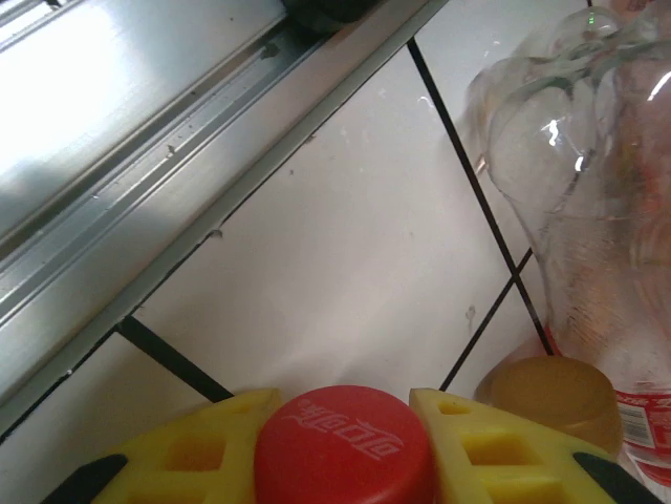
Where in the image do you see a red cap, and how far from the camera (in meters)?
(344, 453), 0.065 meters

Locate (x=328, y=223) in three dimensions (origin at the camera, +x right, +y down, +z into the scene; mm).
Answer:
(-2, -8, 106)

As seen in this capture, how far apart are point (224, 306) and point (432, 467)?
54 mm

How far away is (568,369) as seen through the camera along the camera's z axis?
15.0cm

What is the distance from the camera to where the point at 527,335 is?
177 mm

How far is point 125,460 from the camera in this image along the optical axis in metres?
0.063

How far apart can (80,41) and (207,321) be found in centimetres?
5.7

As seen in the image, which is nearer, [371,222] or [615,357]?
[371,222]

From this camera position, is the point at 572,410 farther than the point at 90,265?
Yes

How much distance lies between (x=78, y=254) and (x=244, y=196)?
0.112 ft

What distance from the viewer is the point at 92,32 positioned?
0.232 ft

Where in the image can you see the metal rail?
(126, 137)

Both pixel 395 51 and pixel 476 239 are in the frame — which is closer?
pixel 395 51

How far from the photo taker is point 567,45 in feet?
0.372

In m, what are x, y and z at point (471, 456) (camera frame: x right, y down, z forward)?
(0.023, 0.034, 0.069)

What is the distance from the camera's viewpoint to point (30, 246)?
70 mm

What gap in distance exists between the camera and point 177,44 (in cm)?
7.9

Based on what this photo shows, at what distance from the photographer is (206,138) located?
0.277ft

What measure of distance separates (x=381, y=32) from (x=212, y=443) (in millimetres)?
102
